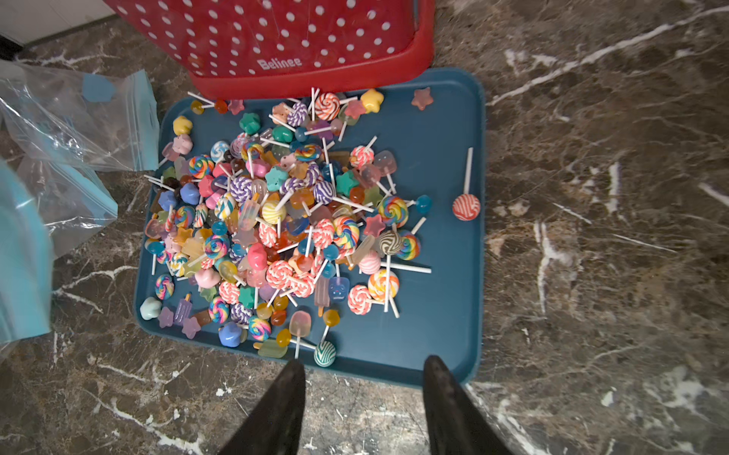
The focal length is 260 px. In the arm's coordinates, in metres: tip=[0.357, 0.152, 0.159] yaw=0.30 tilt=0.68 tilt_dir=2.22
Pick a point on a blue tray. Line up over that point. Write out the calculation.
Blue tray: at (383, 345)
Going straight down, the gripper lands at: (405, 313)
Gap right in the picture ≈ -0.020 m
Gap up in the picture ≈ -0.027 m
Picture right, in the arm's axes = (cos(yaw), sin(yaw)) = (cos(0.30), sin(0.30)) = (0.955, 0.296)
Picture up, in the arm's axes = (-sin(yaw), cos(yaw)) = (-0.296, 0.955)
Move = gap right × picture right + gap up × picture up = -0.020 × (0.955, 0.296) + (-0.027) × (-0.296, 0.955) = (-0.011, -0.032) m
Goal = tip + move = (0.357, 0.152) + (-0.011, -0.032) = (0.346, 0.120) m
Length of the move = √((-0.011)² + (-0.032)²) = 0.034 m
Lined up before moving (within 0.02 m)? 0.034 ≥ 0.02, so no
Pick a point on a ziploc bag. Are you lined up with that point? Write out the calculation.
Ziploc bag: at (79, 119)
Going straight down, the gripper lands at: (405, 313)
Gap right in the picture ≈ -0.342 m
Gap up in the picture ≈ 0.183 m
Picture right, in the arm's axes = (cos(yaw), sin(yaw)) = (cos(0.30), sin(0.30)) = (0.955, 0.296)
Picture up, in the arm's axes = (-sin(yaw), cos(yaw)) = (-0.296, 0.955)
Move = gap right × picture right + gap up × picture up = -0.342 × (0.955, 0.296) + 0.183 × (-0.296, 0.955) = (-0.381, 0.074) m
Goal = tip + move = (0.357, 0.152) + (-0.381, 0.074) = (-0.024, 0.226) m
Length of the move = √((-0.381)² + 0.074²) = 0.388 m
Lined up (within 0.02 m)? 0.388 ≥ 0.02, so no
